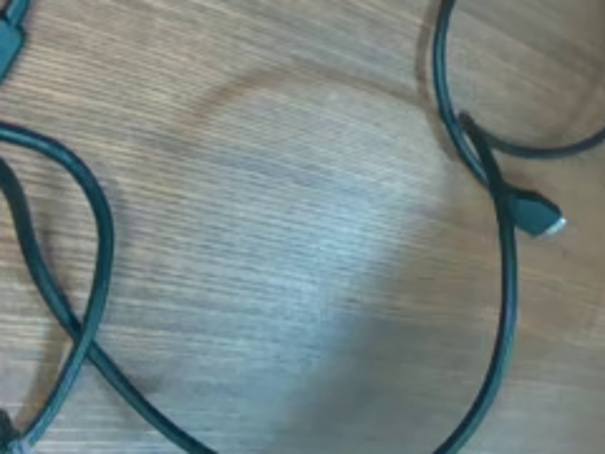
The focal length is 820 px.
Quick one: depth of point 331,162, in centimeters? It's 35.8 centimeters away.
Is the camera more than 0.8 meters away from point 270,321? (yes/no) No
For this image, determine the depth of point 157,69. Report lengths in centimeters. 31.0 centimeters or so.
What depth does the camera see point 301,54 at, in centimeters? I'd estimate 34.1 centimeters.
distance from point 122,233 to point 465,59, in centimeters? It's about 18.4 centimeters.
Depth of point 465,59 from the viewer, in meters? Roughly 0.390 meters from the viewpoint.
